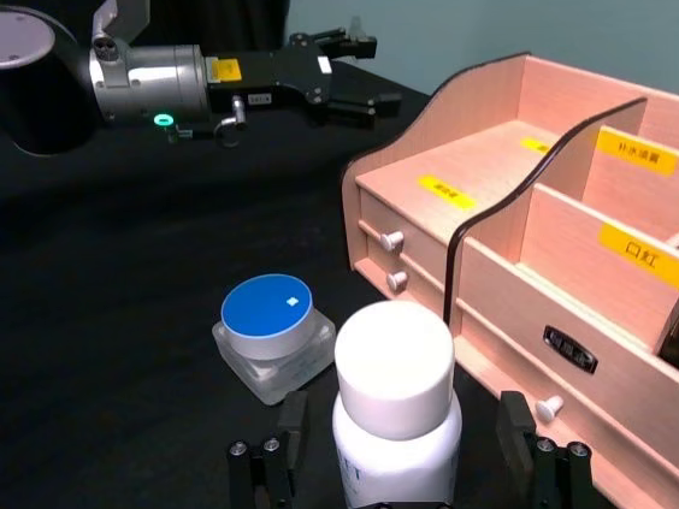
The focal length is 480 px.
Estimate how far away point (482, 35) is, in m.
0.588
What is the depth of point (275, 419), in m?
0.285
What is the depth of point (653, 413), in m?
0.204
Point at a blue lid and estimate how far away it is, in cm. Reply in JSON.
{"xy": [266, 305], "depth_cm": 28.3}
